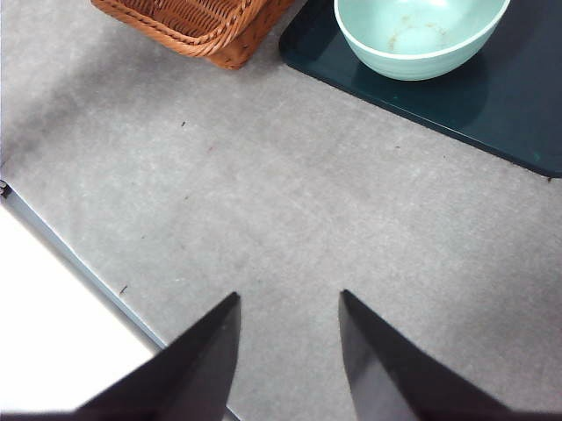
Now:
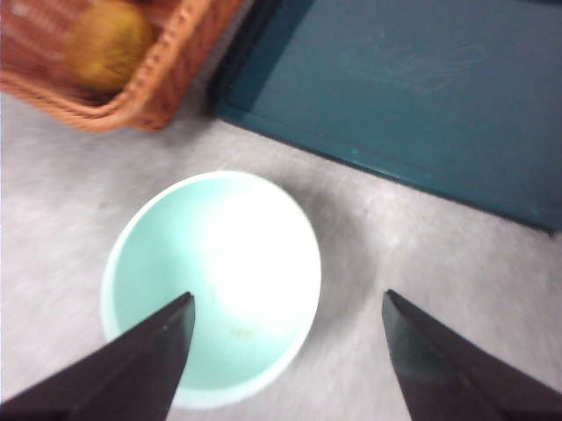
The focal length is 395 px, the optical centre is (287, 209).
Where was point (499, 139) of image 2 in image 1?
[519, 99]
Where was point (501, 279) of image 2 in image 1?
[500, 208]
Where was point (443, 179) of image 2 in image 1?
[466, 126]
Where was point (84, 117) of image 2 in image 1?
[184, 43]
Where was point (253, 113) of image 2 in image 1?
[316, 61]
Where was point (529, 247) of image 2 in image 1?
[529, 186]
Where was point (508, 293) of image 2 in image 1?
[504, 219]
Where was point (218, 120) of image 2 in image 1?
[285, 65]
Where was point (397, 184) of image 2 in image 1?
[427, 128]
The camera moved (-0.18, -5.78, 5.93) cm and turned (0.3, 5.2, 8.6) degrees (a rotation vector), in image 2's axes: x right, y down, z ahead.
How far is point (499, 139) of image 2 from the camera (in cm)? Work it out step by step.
Match in image 1: (519, 99)
Lens distortion: small
With the camera's turn undone = (519, 99) rotated by (-0.3, -5.2, -8.6) degrees = (455, 77)
Disparity in y = 77 - 139 = -62 px
Pixels from centre = 77 - 209 = -132 px
Depth = (focal length * move down - pixels from centre * move ahead) / disparity = (395 * (-5.78) - (-132) * 5.93) / (-62) = (-2283.1 - (-782.76)) / (-62) = -1500.34 / (-62) = 24.2 cm
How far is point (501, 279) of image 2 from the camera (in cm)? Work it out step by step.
Match in image 1: (500, 208)
Lens distortion: small
With the camera's turn undone = (500, 208) rotated by (-0.3, -5.2, -8.6) degrees = (454, 182)
Disparity in y = 182 - 279 = -97 px
Pixels from centre = 182 - 209 = -27 px
Depth = (focal length * move down - pixels from centre * move ahead) / disparity = (395 * (-5.78) - (-27) * 5.93) / (-97) = (-2283.1 - (-160.11)) / (-97) = -2122.99 / (-97) = 21.9 cm
